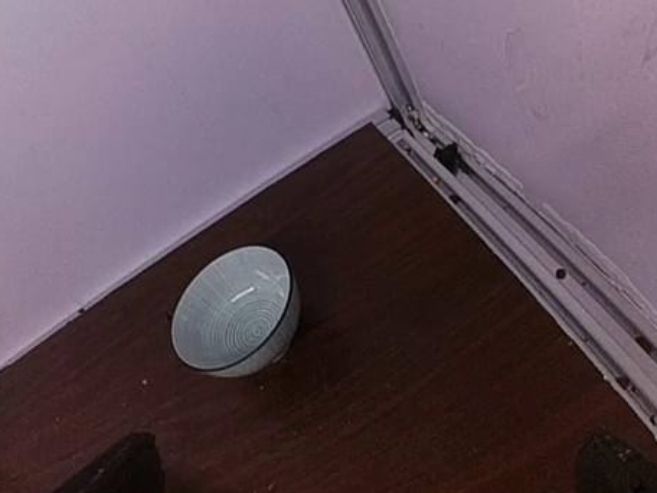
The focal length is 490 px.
Tell me the distance from the viewpoint to the blue bowl near (234, 312). Use cm.

40.5

What's the range from the camera to the surface at (569, 375), in cm?

27.3

Under 20 cm from the camera, the surface at (244, 265)?

No.

